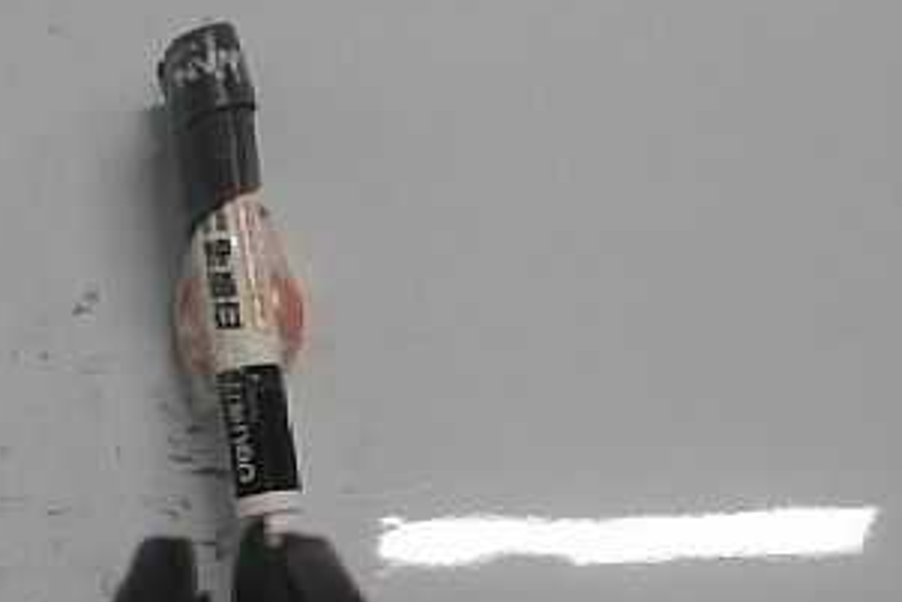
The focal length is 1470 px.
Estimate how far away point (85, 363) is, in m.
0.345
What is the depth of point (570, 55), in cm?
35.9
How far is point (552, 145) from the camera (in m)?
0.354
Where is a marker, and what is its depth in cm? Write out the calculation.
Pixel: (235, 312)
Edges: (221, 24), (251, 517)
Size in the image = sqrt((251 - 221)^2 + (517 - 24)^2) = 494 px
Physical size: about 10.7 cm
Depth = focal length * physical size / size in the image = 1470 * 10.7 / 494 = 31.8 cm
